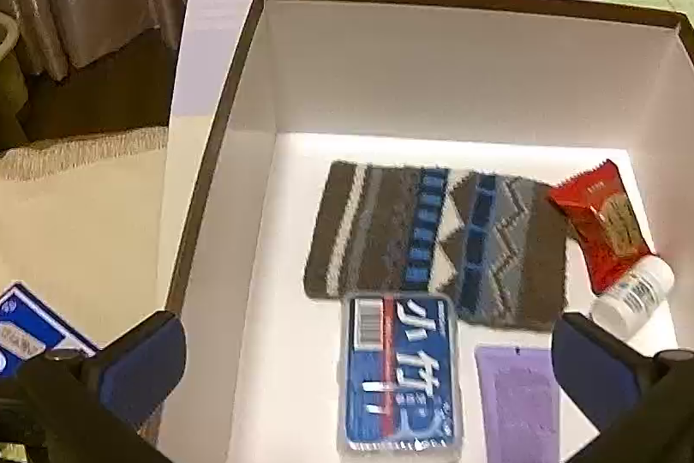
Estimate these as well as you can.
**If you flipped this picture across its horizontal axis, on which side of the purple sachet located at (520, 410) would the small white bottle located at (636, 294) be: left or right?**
right

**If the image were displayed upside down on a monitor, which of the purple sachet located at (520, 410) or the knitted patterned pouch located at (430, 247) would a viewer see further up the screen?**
the purple sachet

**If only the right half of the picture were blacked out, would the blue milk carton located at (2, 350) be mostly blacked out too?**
no

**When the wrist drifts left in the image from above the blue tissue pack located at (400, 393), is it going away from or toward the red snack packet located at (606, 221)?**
away from

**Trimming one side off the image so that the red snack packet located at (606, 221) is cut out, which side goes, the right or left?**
right

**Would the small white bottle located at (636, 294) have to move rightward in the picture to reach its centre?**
no

